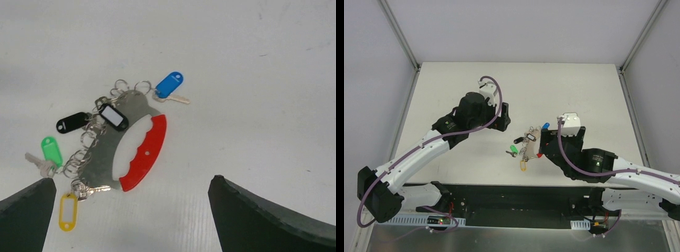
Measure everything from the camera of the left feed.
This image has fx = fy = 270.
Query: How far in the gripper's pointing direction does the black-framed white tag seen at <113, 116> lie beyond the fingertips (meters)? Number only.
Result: 0.19
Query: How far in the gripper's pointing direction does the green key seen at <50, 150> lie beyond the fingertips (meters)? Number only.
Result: 0.15
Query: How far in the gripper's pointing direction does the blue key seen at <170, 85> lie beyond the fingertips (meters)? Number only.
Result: 0.23
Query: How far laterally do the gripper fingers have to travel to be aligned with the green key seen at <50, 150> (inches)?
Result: 4 to the left
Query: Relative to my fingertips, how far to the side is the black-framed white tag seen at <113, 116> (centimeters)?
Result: 3 to the left
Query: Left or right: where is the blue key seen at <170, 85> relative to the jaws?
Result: right
